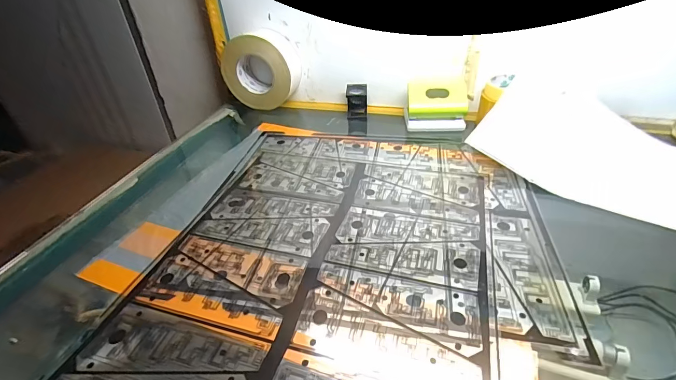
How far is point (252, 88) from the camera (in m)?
0.64
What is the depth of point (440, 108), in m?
0.57
